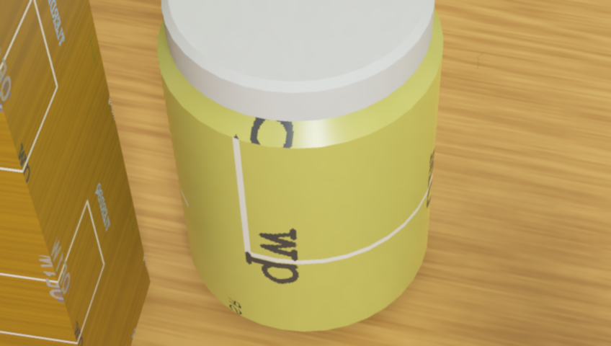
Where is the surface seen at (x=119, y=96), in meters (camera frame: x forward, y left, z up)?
(0.478, 0.069, 0.028)

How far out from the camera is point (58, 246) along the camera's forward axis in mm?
325

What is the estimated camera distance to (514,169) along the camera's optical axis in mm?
451

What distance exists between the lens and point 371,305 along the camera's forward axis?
0.403m

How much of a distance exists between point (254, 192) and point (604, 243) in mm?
139

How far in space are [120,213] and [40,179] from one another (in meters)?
0.074

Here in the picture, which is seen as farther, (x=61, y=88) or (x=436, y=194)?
(x=436, y=194)

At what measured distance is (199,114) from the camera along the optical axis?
341 mm

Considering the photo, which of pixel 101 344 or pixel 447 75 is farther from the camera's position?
pixel 447 75

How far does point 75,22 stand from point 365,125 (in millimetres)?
79

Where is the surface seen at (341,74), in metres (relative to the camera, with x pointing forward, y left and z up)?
(0.323, -0.009, 0.025)

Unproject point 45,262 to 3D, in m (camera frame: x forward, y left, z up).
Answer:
(0.322, 0.065, -0.022)

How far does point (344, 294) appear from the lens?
39.2 cm

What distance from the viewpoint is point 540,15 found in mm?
498

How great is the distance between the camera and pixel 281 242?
1.209 feet

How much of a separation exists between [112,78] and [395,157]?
166 mm

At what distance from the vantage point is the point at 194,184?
37.1cm

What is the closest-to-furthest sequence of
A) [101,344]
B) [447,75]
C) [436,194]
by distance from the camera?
[101,344]
[436,194]
[447,75]

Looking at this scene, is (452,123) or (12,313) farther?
(452,123)

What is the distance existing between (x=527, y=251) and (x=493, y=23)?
0.352 ft

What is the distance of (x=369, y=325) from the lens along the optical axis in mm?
413

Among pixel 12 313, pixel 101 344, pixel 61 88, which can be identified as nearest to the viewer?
pixel 61 88

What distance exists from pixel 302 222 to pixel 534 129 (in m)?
0.135
